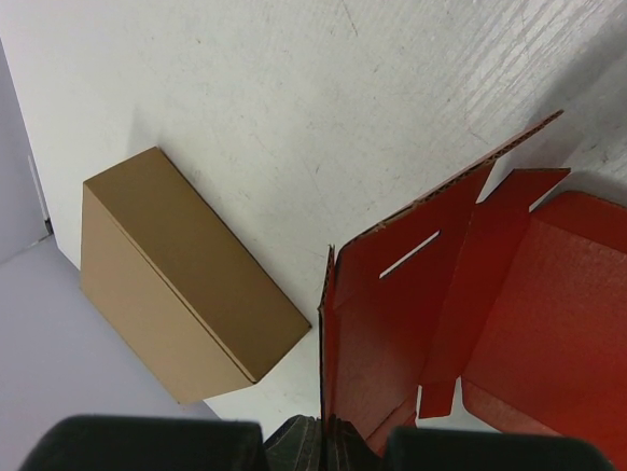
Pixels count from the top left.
I need to know: is pixel (x=274, y=267) nearer the camera than pixel (x=566, y=35) is?
No
How far is pixel (x=137, y=44) from where the picture was taken? (Unit: inches)
Maybe 11 inches.
how far away is pixel (x=331, y=85) from the camera in this shot
(Unit: inches)
Roughly 8 inches.
Is pixel (x=498, y=148) nearer to the point the photo was taken from than pixel (x=526, y=343)?
Yes
